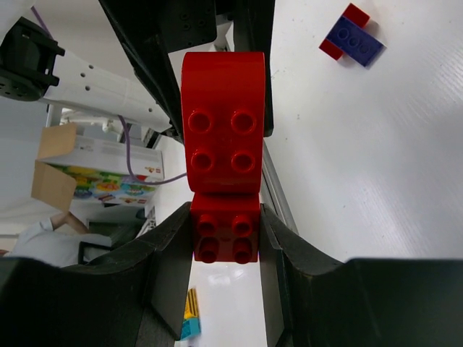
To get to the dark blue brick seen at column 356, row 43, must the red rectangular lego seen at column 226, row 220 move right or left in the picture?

Right

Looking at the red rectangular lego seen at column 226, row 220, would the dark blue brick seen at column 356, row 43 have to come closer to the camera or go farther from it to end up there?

Closer

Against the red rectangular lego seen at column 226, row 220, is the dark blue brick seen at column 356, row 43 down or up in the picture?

Up

